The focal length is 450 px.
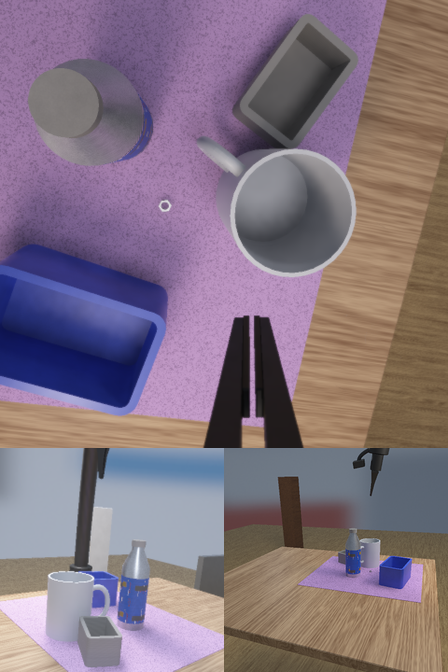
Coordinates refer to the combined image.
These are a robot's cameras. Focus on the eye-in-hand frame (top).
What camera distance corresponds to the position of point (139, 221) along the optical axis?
405 mm

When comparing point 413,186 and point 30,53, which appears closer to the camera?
point 30,53

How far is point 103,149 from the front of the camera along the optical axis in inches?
9.84

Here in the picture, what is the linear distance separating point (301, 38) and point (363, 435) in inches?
15.71

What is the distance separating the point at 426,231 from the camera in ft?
4.09

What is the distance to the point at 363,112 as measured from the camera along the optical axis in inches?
16.18

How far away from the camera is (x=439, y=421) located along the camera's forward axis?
1.35m

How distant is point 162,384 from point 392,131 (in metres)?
0.32

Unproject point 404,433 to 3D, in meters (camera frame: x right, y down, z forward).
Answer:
(0.551, 0.639, 1.345)

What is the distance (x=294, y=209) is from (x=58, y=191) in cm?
20.7

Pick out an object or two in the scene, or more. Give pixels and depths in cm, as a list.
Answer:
- nut [162, 208]: 40.0 cm
- mug [284, 207]: 41.2 cm
- tray [296, 83]: 39.6 cm
- bin [65, 329]: 41.1 cm
- bottle [82, 110]: 20.6 cm

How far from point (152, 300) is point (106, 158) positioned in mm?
149

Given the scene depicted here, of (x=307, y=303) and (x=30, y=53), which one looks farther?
(x=307, y=303)

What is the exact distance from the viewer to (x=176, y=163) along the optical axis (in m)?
0.40

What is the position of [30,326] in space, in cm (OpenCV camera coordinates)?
(-17.0, 9.0, 40.7)

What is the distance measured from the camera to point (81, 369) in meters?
0.39

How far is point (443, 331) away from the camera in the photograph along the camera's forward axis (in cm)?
130.3
